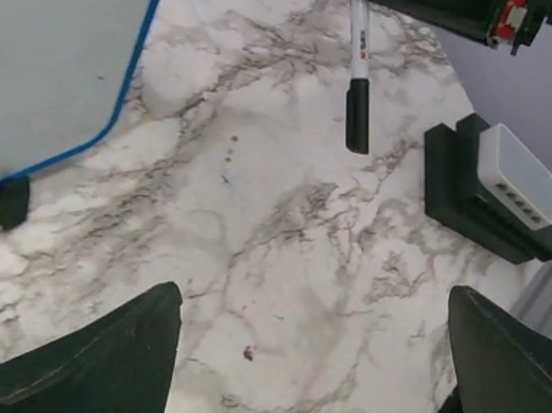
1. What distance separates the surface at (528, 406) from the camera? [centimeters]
8.3 cm.
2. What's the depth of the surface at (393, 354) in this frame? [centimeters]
44.9 cm.
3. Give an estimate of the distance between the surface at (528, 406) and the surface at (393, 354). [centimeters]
38.1 cm.
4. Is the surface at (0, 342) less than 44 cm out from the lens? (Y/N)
Y.
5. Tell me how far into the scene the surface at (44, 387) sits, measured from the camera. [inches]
3.4 in.
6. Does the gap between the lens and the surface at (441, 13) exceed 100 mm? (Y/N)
Y.
